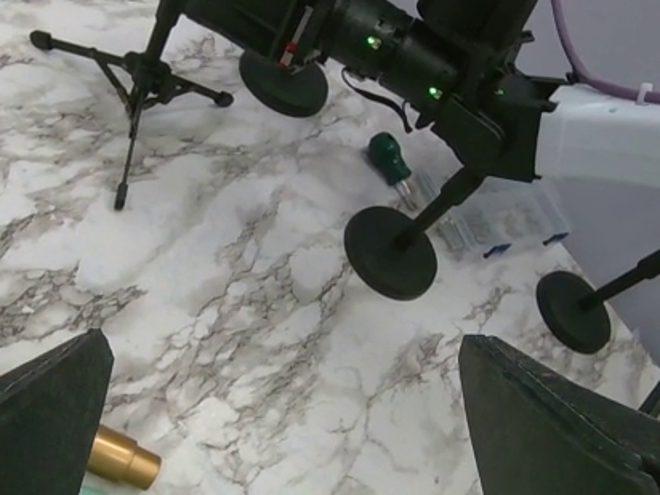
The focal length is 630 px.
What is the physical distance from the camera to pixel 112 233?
522 millimetres

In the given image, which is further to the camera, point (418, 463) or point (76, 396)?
point (418, 463)

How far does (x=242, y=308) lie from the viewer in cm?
54.7

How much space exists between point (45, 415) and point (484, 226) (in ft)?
2.219

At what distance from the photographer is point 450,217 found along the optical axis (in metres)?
0.730

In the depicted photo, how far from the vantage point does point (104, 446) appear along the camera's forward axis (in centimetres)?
40.0

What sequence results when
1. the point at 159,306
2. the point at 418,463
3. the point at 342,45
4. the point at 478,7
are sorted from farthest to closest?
the point at 418,463 → the point at 159,306 → the point at 342,45 → the point at 478,7

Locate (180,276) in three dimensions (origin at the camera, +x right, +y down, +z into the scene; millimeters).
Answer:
(-128, 25, 532)

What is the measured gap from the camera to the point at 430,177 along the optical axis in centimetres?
77.8

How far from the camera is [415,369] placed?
0.607 metres

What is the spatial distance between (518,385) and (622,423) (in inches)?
0.84

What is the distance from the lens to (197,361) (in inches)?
19.67

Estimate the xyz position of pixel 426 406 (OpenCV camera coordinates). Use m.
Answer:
(0.091, 0.150, 0.589)

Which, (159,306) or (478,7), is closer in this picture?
(478,7)

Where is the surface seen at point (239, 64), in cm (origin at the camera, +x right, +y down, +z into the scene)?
(-10.3, -20.6, 71.6)

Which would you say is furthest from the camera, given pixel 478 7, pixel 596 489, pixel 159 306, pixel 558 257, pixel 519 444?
pixel 558 257

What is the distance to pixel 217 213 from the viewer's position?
1.928ft

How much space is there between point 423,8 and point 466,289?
358 mm

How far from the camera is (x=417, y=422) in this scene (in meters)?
0.575

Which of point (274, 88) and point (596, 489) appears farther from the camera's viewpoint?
point (274, 88)

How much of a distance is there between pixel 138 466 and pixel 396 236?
353 mm

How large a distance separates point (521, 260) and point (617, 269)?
6.38 inches

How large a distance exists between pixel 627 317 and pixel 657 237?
118 mm
